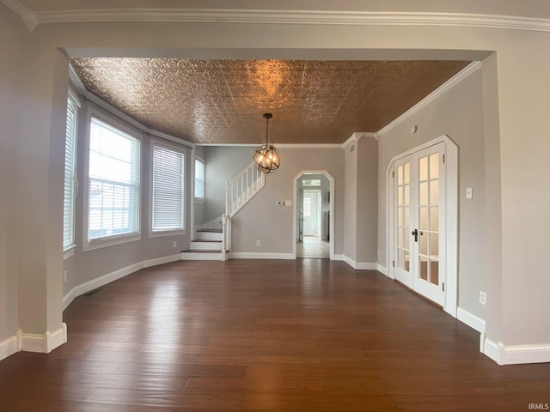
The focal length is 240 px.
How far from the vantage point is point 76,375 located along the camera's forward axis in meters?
1.68

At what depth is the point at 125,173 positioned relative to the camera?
420cm

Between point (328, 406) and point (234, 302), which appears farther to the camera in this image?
point (234, 302)

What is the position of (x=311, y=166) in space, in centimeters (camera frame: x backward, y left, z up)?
(-575, -89, 95)

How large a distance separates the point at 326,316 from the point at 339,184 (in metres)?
3.64

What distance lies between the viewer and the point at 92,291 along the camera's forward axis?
11.1 feet

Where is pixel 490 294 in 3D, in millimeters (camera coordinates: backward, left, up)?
(-1939, -1769, -731)

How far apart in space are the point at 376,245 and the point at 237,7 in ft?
14.7

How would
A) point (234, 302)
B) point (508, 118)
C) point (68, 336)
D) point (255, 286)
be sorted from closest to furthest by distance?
point (508, 118)
point (68, 336)
point (234, 302)
point (255, 286)

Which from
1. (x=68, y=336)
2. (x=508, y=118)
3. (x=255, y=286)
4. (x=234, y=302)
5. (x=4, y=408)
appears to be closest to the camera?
(x=4, y=408)

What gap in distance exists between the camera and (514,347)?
1844mm

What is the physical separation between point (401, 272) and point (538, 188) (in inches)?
95.0

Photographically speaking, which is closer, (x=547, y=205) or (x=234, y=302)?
(x=547, y=205)

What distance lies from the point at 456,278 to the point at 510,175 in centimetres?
135

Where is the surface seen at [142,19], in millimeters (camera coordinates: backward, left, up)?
(-1863, 1048, 1476)

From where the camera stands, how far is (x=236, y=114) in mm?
3891

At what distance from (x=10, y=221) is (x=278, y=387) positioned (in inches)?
94.3

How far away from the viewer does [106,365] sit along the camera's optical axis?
1.79 meters

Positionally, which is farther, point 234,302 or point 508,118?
point 234,302

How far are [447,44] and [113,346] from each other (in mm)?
3715

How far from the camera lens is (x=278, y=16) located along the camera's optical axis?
183cm

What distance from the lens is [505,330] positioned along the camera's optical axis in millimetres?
1841

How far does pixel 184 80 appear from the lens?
2844 millimetres
